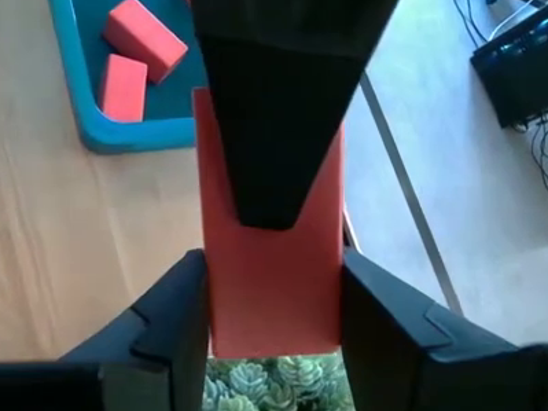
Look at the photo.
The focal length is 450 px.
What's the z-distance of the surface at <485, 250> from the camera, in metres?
2.125
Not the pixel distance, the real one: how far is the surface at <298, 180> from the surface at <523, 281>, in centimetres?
246.0
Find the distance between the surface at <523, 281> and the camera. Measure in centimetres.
222.6
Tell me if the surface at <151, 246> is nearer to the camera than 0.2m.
No.
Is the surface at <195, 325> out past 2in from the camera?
Yes.
